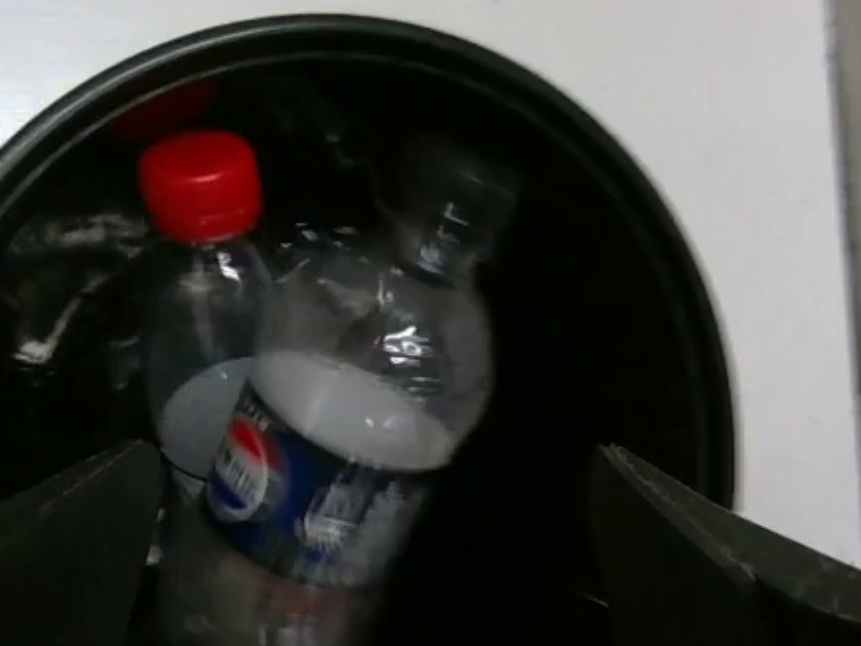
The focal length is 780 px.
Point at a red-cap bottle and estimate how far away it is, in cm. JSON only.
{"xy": [200, 174], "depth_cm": 20.5}
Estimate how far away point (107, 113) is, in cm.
17.7
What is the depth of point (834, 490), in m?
0.646
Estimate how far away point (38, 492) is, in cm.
11.5
